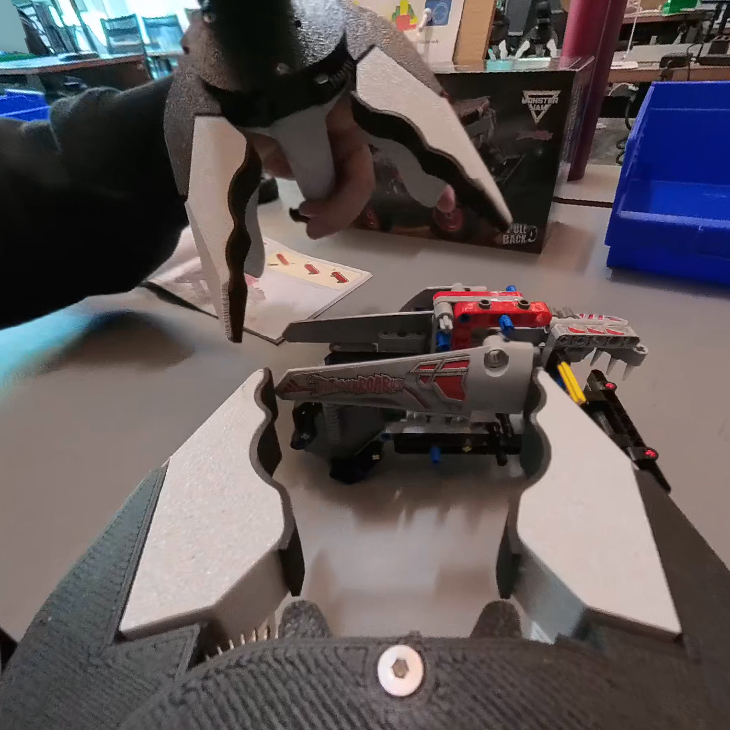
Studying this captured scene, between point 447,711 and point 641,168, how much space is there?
0.652 metres

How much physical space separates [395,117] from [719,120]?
0.500 meters

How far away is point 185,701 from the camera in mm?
45

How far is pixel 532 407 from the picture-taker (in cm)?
11.7

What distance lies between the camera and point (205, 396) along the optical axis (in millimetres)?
277

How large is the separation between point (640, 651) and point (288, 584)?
59mm

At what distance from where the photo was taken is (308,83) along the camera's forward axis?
19.9 centimetres

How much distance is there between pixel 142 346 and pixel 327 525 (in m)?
0.235

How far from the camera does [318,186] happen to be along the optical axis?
249 mm

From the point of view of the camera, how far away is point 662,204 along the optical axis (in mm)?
443

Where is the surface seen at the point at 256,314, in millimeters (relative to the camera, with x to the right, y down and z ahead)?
(-91, -40, 349)

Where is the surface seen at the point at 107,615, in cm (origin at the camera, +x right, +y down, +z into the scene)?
(-3.9, 3.9, 5.9)

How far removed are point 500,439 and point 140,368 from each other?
27.0cm

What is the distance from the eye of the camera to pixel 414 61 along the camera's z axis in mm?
192

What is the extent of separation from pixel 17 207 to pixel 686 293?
48.6 cm

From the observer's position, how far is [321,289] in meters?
0.375

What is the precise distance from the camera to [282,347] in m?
0.310

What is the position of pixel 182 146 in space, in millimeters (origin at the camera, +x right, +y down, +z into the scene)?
(-81, -97, 194)
